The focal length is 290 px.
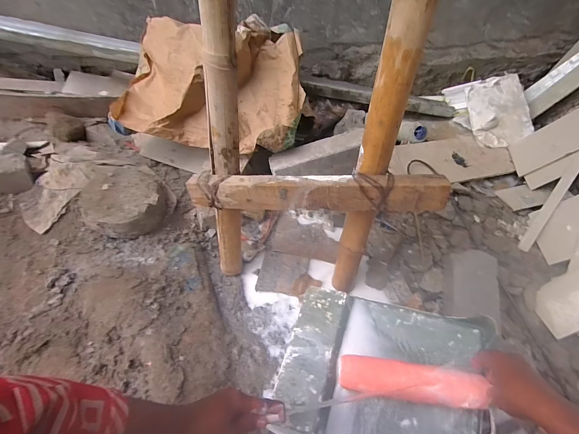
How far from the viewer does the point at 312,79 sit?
110.4 centimetres

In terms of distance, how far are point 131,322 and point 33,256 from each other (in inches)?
15.13

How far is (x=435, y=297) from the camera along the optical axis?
2.200 feet

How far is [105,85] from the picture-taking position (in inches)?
43.48

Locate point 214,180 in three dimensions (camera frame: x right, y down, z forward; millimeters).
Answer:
(-140, -68, 553)

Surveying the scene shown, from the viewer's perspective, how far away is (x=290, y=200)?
535mm

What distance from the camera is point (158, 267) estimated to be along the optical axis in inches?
29.59

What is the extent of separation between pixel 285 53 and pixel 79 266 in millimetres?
789

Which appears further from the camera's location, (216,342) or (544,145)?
(544,145)

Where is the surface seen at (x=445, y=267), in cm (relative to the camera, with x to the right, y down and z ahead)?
(37.8, 12.2, 69.3)

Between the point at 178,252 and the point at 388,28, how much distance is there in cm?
65.7

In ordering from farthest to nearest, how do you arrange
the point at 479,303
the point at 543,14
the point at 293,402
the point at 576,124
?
the point at 543,14
the point at 576,124
the point at 479,303
the point at 293,402

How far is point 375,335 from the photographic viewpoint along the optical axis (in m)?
0.58

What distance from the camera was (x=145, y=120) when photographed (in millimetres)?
800

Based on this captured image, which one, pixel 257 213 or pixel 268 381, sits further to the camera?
pixel 257 213

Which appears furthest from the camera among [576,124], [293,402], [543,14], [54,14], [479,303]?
[54,14]

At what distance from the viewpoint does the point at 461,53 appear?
3.324ft

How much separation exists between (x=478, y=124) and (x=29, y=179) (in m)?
1.41

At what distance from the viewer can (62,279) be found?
2.381ft

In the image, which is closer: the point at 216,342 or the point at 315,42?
the point at 216,342

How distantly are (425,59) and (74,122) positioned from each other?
3.997 ft

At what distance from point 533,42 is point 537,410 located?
117.9cm

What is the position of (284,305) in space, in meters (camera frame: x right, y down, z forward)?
(-0.013, 0.221, 0.728)
